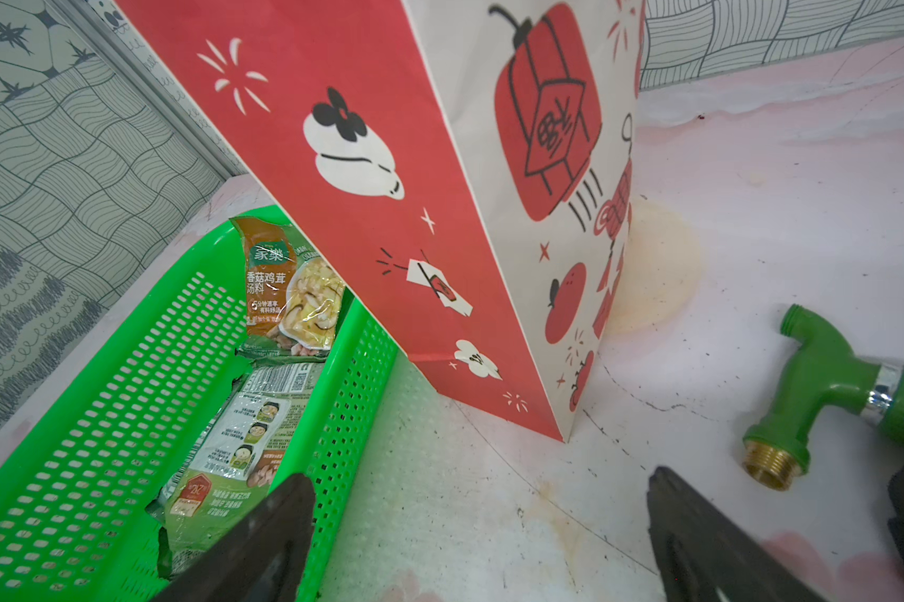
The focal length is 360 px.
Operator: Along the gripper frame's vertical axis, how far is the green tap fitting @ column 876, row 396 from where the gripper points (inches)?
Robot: 1.5 in down.
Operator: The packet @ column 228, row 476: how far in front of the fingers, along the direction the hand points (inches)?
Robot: Roughly 4.7 in.
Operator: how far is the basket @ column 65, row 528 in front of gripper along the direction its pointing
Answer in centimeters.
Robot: Roughly 9.6 cm.
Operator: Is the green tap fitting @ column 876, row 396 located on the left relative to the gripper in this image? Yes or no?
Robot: No.
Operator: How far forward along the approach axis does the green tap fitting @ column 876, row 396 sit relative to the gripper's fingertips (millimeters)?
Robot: Roughly 75 mm.
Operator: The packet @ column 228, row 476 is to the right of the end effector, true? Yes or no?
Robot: No.
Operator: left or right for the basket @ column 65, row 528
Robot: Left.
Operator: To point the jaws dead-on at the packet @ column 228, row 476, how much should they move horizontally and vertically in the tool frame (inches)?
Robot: 7.6 in left, then 6.2 in down.
